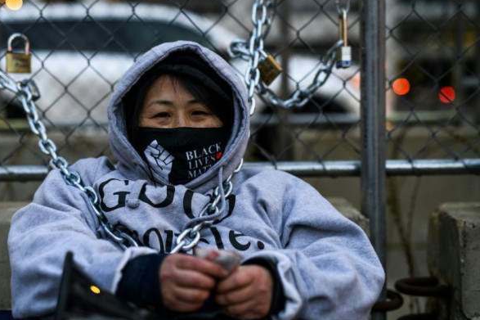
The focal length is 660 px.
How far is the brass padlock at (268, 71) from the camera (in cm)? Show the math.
Opposite edges: (277, 61), (260, 80)
Real span: about 9.4 cm
Span in the image = sqrt((277 - 260)^2 + (80 - 61)^2) = 25 px
Distance = focal length * real span / span in the image = 660 * 9.4 / 25 = 248.2 cm
